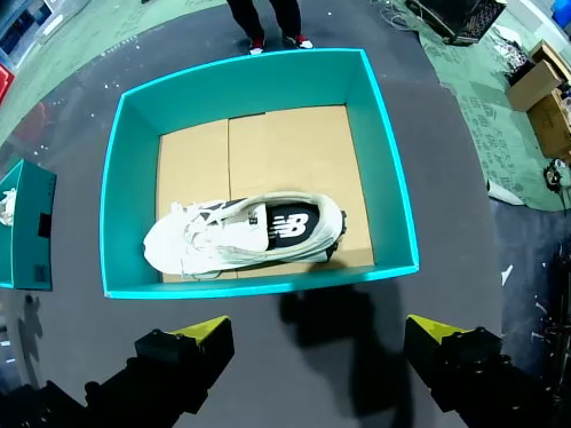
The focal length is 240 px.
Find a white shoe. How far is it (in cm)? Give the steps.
Position in the image: (246, 234)
Endpoints: (240, 199), (249, 267)
Size in the image = sqrt((249 - 240)^2 + (267 - 199)^2) = 69 px
Real size ≈ 7.9 cm
Distance = focal length * real size / size in the image = 240 * 7.9 / 69 = 27.5 cm
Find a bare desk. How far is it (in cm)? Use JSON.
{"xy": [290, 427], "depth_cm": 32.2}
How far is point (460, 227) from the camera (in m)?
0.391
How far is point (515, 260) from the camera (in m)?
1.206
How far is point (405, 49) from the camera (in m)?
1.336
